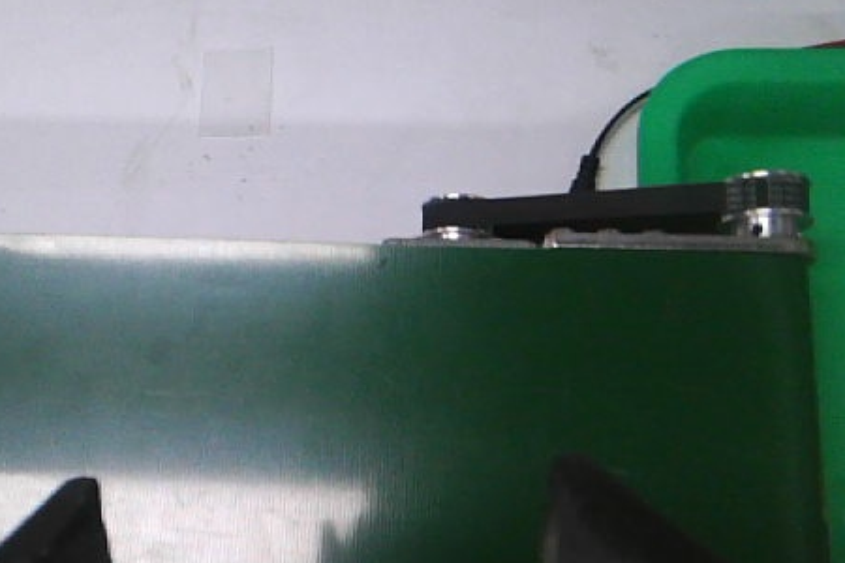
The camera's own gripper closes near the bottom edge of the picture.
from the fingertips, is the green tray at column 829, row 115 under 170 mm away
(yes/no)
no
